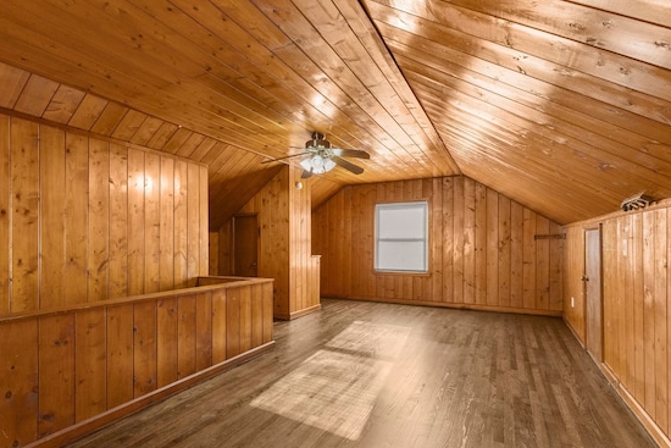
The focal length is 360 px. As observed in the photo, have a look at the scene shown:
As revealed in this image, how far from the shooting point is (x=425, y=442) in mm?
2223

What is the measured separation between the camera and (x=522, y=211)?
20.6ft

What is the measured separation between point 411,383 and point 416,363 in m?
0.56

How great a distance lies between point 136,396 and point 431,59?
120 inches

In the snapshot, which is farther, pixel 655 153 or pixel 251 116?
pixel 251 116

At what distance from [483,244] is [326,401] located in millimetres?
4765

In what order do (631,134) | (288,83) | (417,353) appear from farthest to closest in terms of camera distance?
(417,353) → (288,83) → (631,134)

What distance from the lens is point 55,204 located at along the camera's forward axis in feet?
9.91

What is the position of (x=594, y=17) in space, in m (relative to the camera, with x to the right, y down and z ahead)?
(0.75, -0.60, 1.10)

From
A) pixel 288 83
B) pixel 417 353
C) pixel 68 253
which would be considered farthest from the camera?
pixel 417 353

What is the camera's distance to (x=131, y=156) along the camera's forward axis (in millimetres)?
3655

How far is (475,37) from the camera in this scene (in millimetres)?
1547

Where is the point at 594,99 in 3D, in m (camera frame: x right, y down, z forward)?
(1.07, -0.51, 1.55)

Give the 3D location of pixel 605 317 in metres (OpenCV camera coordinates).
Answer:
(2.58, 0.91, 3.51)

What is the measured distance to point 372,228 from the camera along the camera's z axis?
744 centimetres

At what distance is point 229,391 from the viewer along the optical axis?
2917 millimetres

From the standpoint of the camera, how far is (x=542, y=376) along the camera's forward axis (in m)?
3.37

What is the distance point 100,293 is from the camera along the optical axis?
336 cm

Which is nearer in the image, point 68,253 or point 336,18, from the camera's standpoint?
point 336,18

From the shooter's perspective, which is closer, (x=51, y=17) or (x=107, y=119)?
(x=51, y=17)

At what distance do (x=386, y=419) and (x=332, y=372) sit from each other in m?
0.95

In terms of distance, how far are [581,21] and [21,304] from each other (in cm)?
390

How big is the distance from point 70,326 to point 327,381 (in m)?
2.05
